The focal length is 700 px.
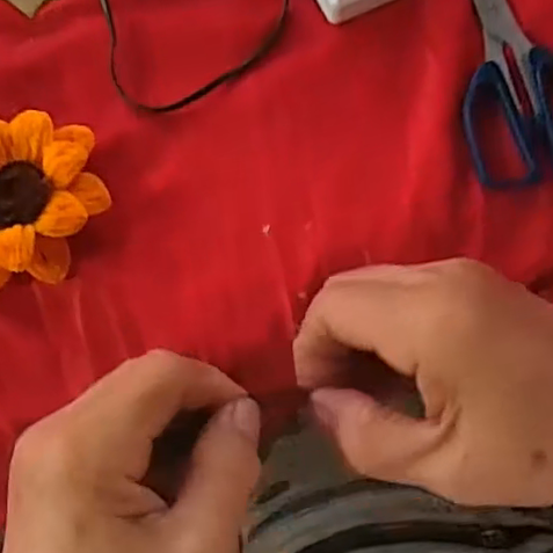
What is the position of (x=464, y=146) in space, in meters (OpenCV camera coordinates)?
(0.105, -0.073, 0.434)

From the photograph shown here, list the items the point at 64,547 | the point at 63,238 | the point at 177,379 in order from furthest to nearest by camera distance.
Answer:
the point at 63,238
the point at 177,379
the point at 64,547

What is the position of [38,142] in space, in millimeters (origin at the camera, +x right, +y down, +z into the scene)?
(-144, -81, 414)

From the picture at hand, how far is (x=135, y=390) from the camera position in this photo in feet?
0.666

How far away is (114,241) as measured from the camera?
0.426 metres

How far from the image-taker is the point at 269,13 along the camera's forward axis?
450 mm

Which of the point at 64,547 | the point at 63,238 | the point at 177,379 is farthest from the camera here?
the point at 63,238

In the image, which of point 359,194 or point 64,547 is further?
point 359,194

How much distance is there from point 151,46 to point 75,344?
0.193m

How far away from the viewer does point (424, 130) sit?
0.434 m

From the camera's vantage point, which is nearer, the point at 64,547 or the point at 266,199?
the point at 64,547

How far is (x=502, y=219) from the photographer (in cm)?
43.3

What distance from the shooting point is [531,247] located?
0.434m

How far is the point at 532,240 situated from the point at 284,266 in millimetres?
142

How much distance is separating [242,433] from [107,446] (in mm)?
50

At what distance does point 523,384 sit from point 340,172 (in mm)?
244

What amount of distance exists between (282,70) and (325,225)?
0.336ft

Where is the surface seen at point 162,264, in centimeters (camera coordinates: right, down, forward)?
(-7.1, -0.7, 42.8)

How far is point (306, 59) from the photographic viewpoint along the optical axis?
448 millimetres

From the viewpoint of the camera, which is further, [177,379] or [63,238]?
[63,238]

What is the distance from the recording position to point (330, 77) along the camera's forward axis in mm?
445

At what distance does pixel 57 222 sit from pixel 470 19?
26.7 centimetres

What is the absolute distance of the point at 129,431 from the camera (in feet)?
0.644
